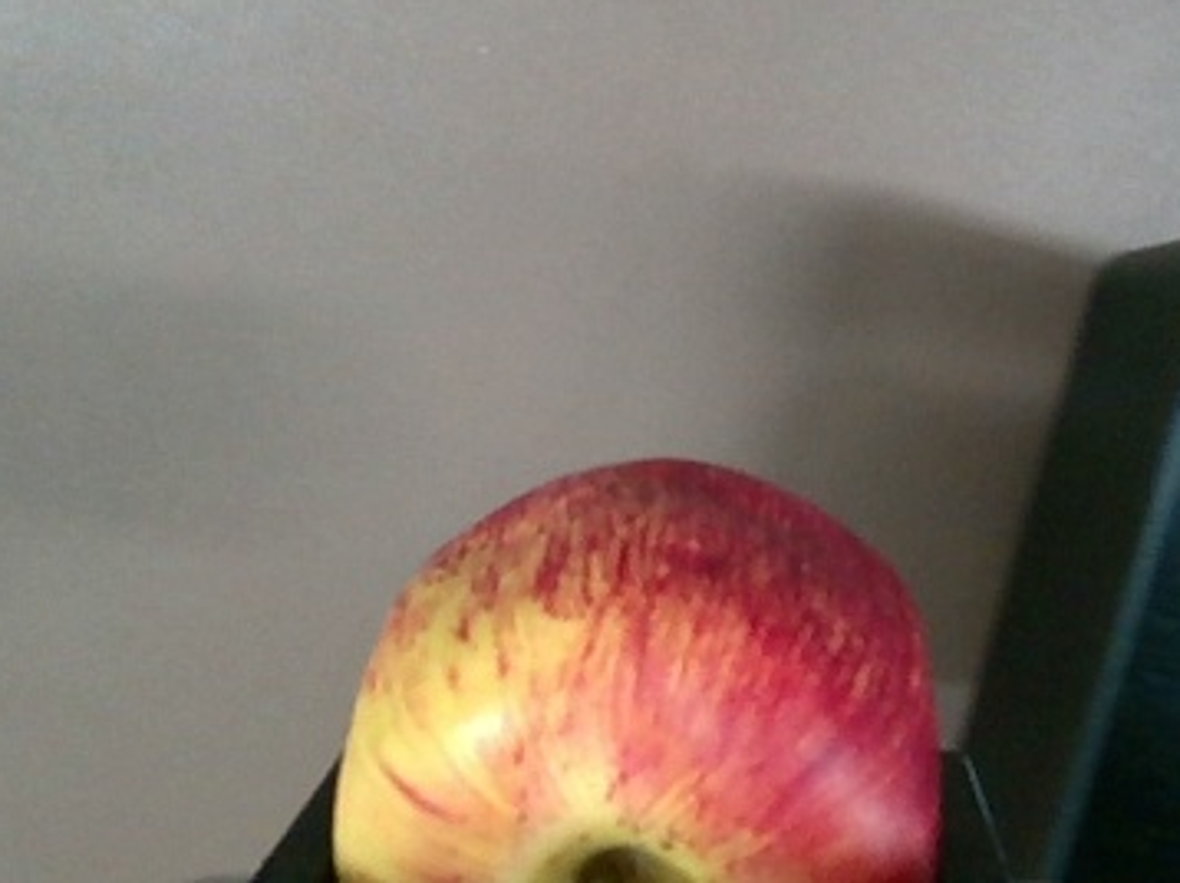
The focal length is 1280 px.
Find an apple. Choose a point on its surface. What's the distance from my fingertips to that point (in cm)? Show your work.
Where the fingertips would meet: at (652, 852), depth ≈ 16.4 cm
Apple: at (637, 798), depth ≈ 11.8 cm
Forward = object depth − fingertip depth = 11.8 − 16.4 = -4.6 cm
Right of the fingertips ≈ 0.2 cm
Down from the fingertips ≈ -2.2 cm
Straight-line distance = √(forward² + right² + down²) = √((-4.6)² + 0.2² + (-2.2)²) = 5.1 cm
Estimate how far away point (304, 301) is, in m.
0.374
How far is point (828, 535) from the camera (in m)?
0.147
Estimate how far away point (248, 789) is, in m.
0.401
